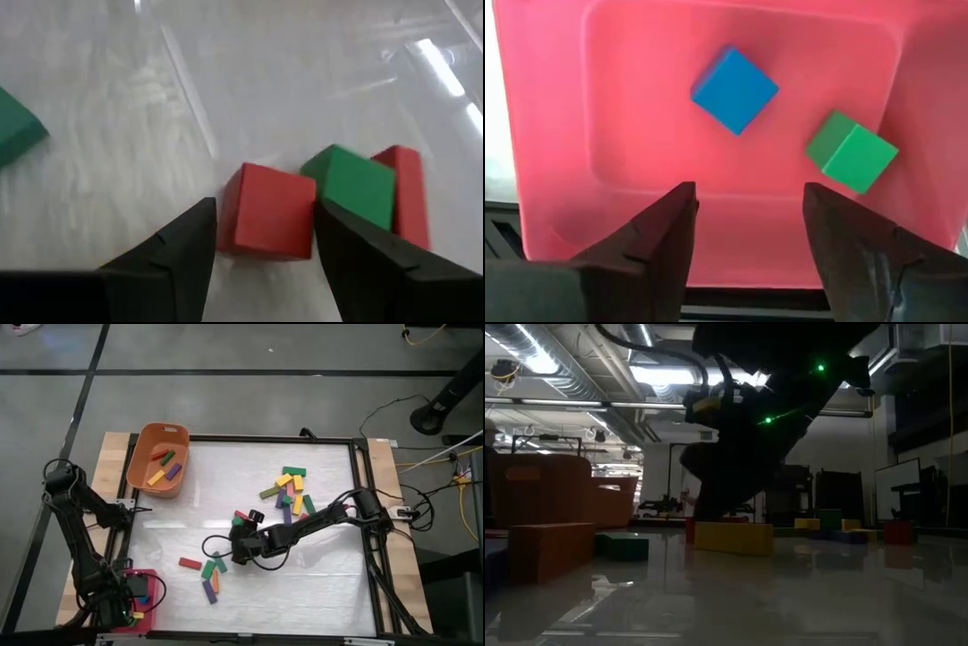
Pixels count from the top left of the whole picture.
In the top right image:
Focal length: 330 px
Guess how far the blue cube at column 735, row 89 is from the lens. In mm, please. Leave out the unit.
156
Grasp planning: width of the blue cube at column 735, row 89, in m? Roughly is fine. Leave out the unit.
0.03
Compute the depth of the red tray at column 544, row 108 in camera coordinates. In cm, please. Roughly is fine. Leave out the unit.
14
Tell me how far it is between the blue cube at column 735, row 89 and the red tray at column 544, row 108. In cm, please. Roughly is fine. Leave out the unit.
8
